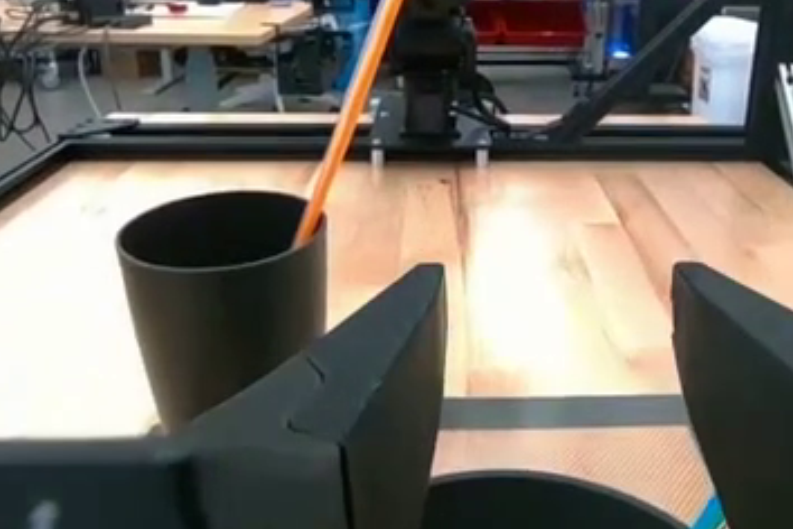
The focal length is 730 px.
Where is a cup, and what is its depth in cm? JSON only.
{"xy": [227, 288], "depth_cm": 25.0}
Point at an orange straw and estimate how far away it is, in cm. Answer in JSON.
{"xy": [381, 36], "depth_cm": 28.9}
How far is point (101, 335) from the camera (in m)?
0.446
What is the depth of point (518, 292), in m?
0.512
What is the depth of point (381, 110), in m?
0.840
